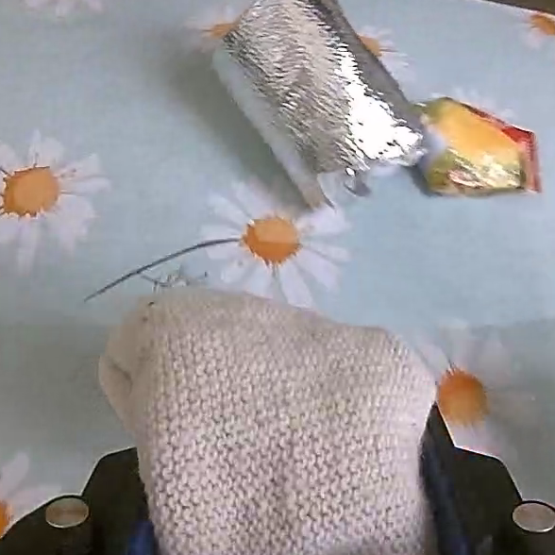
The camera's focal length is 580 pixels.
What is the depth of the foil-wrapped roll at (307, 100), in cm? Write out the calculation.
True size ~ 5.5 cm
Opposite edges: (261, 133), (373, 54)
Size in the image = sqrt((373 - 261)**2 + (133 - 54)**2) = 137 px
Depth = focal length * true size / size in the image = 580 * 5.5 / 137 = 23.3 cm
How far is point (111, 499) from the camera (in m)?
0.082
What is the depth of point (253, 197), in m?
0.245
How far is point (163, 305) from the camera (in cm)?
10.3
